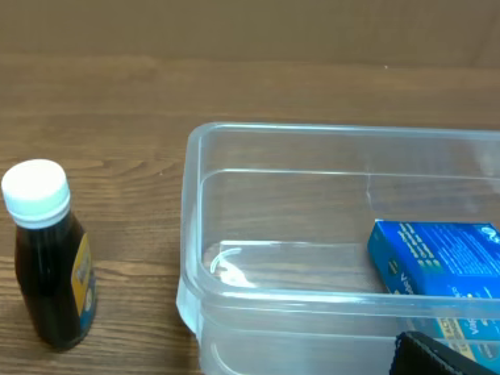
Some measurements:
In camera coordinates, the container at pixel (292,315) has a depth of 18.0cm.
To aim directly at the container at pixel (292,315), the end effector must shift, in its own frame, down.
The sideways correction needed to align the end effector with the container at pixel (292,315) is 4.5cm to the right.
